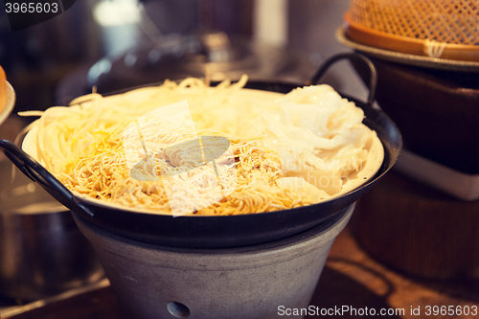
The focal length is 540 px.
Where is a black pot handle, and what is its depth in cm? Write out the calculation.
Position in the image: (349, 57)
Endpoints: (320, 65), (376, 79)
Apparent size = √((376 − 320)² + (79 − 65)²) = 58 px
True size ≈ 6.0 cm
Depth = focal length × true size ÷ apparent size = 540 × 6.0 ÷ 58 = 55.9 cm
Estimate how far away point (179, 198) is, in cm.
38.1
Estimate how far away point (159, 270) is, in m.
0.414
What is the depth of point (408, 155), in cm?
58.5
